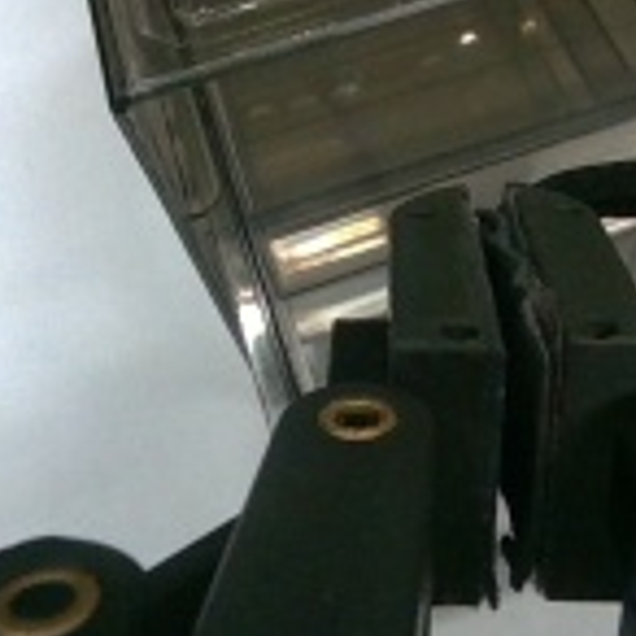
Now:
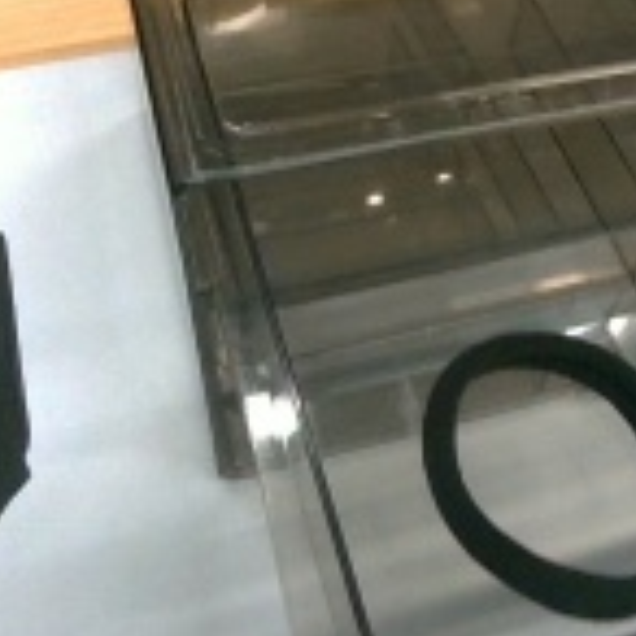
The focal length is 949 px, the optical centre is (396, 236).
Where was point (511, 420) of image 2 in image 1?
hidden
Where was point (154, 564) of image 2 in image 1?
[208, 502]
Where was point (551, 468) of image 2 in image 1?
out of view
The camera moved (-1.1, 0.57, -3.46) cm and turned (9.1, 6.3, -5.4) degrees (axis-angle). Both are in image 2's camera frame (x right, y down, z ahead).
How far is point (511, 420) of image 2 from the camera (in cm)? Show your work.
Match in image 1: hidden, so can't triangulate
Depth by eye ≈ 24.4 cm
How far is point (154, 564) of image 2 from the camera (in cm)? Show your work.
Match in image 1: (208, 502)
Lens distortion: small
With the camera's turn undone = (208, 502) rotated by (-9.1, -6.3, 5.4) degrees = (47, 659)
Disparity in x = 47 - 154 = -107 px
Pixels from centre = 47 - 396 = -349 px
Depth = (focal length · move right - pixels from centre · move ahead) / disparity = (949 · (-1.1) - (-349) · (-3.46)) / (-107) = (-1043.9 - 1207.54) / (-107) = -2251.44 / (-107) = 21.0 cm
